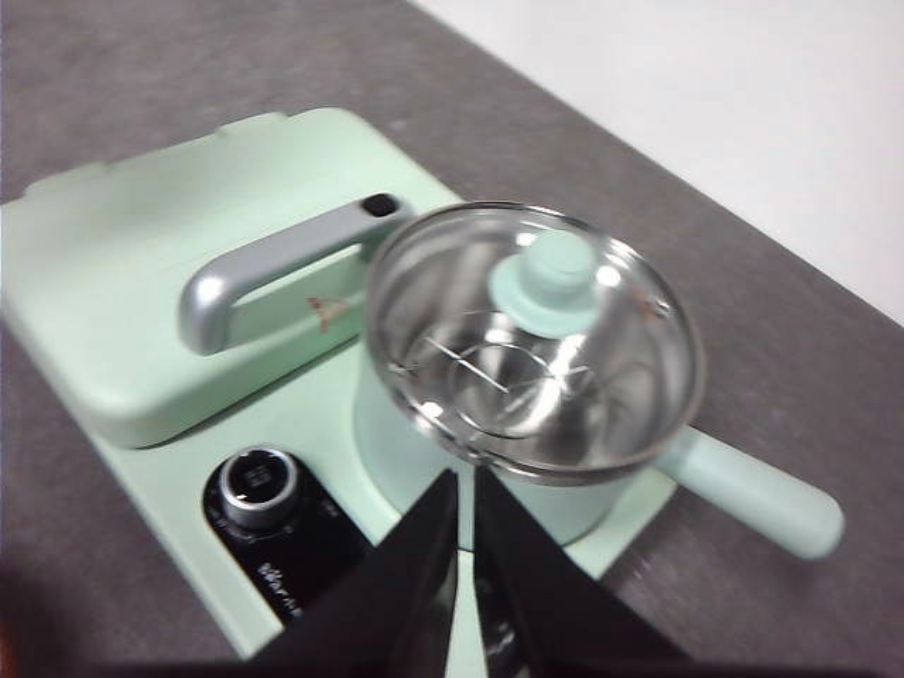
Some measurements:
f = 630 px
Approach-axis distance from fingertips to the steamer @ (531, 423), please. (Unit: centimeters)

Roughly 19.2 centimeters.

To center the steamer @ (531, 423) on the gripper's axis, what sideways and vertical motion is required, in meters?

To center the steamer @ (531, 423) on the tool axis, the gripper moves 0.036 meters right and 0.092 meters down.

